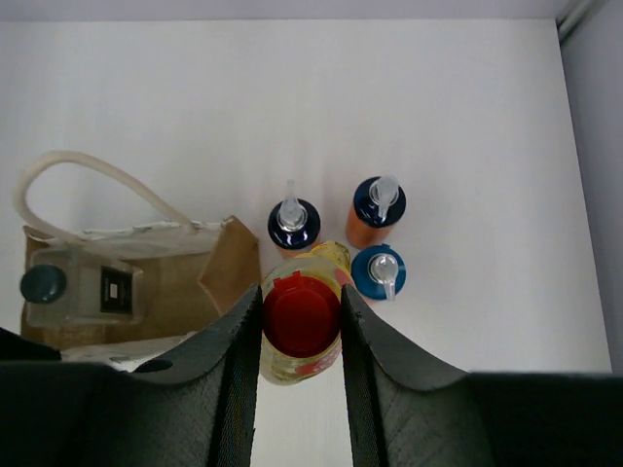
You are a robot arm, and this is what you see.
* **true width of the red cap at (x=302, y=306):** 2.7 centimetres
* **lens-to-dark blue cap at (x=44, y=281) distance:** 33.9 centimetres
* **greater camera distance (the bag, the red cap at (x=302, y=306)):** The bag
